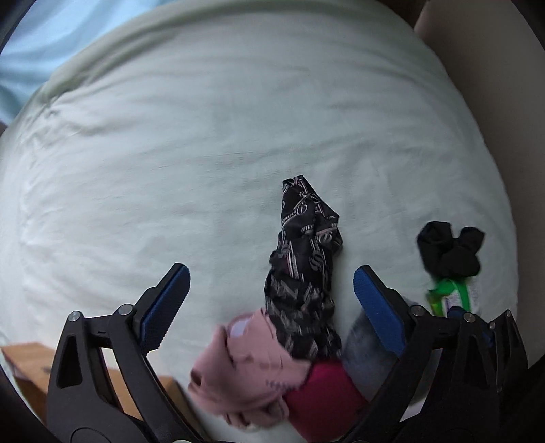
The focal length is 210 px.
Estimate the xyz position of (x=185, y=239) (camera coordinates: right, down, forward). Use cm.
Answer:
(-7.3, 2.2, 16.6)

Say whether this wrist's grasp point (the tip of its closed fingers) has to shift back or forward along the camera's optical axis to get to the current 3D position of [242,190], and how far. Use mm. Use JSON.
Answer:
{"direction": "forward", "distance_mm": 49}

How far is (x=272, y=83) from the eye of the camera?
8.43 inches

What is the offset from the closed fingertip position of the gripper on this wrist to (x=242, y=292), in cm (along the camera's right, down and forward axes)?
(-2.3, 2.8, 2.7)

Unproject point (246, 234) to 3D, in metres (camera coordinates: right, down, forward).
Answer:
(-0.021, 0.018, 0.169)

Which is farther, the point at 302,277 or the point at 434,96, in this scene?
the point at 434,96

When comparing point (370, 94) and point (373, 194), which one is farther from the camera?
point (370, 94)

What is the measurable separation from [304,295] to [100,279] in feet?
0.63

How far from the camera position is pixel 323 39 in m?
0.24

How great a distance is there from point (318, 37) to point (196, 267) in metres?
0.36

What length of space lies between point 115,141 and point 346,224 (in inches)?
10.68

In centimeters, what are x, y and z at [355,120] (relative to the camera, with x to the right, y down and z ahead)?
(9.2, -10.3, 20.5)

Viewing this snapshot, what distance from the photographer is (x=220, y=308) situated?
0.500 feet

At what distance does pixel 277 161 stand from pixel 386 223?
0.384ft

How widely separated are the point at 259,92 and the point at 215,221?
15.2cm

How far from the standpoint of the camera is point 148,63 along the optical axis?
0.22m

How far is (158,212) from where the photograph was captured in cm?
17.1

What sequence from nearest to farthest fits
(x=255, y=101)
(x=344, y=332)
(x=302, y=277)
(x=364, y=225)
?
(x=302, y=277) → (x=344, y=332) → (x=364, y=225) → (x=255, y=101)

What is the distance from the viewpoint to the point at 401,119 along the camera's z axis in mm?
211

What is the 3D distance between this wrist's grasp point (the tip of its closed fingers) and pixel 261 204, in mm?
63

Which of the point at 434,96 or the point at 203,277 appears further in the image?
the point at 434,96

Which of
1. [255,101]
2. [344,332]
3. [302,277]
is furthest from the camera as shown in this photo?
[255,101]

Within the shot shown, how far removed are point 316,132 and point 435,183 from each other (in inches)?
6.10

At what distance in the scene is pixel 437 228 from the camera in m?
0.16

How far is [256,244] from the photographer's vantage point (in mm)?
168

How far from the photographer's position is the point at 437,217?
0.18 meters

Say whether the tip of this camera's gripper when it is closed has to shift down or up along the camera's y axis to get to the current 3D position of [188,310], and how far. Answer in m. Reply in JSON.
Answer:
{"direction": "down", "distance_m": 0.046}
